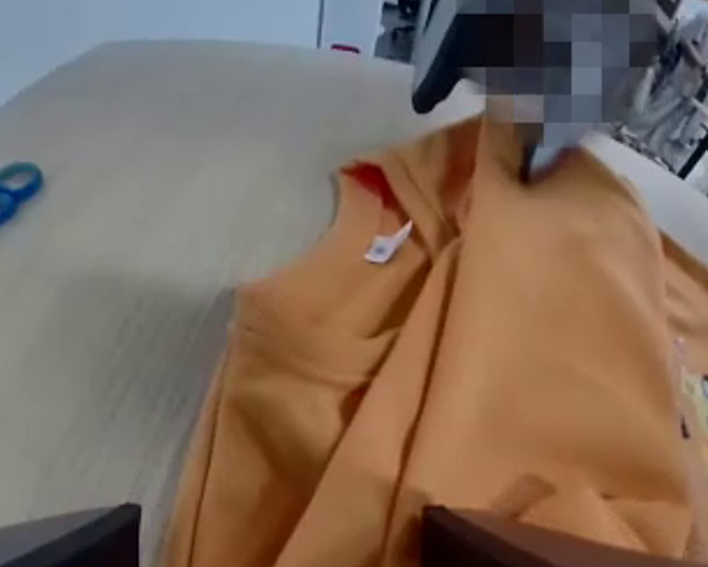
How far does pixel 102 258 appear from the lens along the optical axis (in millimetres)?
157

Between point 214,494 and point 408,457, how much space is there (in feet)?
0.215

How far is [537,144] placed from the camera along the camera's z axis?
0.216 meters

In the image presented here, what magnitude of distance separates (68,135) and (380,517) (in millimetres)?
344

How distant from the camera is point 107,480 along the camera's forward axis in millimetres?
94

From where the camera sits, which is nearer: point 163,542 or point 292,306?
point 163,542

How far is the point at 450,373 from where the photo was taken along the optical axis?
136mm

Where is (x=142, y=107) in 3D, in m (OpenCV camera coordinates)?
(-0.179, -0.165, 0.267)

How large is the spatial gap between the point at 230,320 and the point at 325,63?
36.3 centimetres

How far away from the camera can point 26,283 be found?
5.39 inches

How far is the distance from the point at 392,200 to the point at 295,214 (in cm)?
5.7

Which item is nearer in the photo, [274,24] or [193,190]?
[193,190]

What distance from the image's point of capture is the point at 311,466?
0.330 ft

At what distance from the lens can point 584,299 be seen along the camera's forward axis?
0.185m

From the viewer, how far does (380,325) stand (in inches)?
5.86

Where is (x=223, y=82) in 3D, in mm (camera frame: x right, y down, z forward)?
(-120, -205, 316)

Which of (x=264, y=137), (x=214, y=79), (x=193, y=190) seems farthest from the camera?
(x=214, y=79)

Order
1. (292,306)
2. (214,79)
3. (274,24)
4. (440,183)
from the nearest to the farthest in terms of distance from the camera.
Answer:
1. (292,306)
2. (440,183)
3. (214,79)
4. (274,24)

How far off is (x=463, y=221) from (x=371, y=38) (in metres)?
1.953

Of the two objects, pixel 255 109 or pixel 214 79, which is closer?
pixel 255 109

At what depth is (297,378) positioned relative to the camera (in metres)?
0.118

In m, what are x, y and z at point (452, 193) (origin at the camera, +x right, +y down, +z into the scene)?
(0.061, -0.056, 0.221)

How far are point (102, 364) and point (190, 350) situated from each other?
0.131 feet
